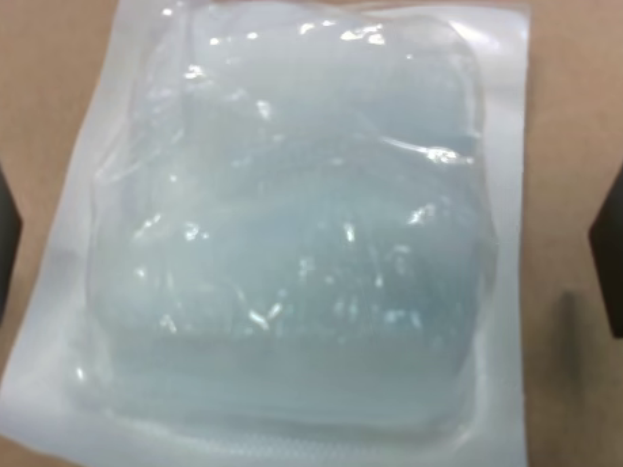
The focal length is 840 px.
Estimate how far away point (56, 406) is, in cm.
11.6
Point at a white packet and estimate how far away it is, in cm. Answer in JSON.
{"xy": [266, 355], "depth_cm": 10.2}
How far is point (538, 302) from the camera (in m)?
0.127
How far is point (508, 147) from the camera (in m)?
0.137
